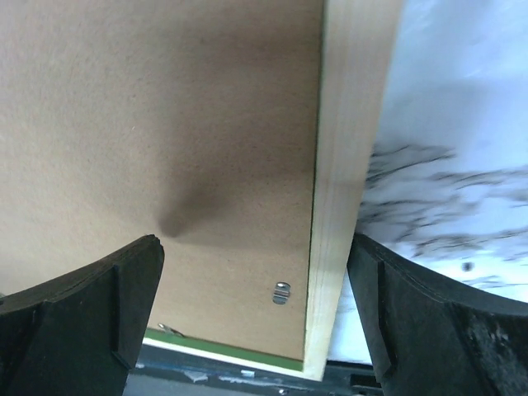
Q: Is the small metal clip @ (281, 293) leftwards compared to the claw? (Y/N)
A: N
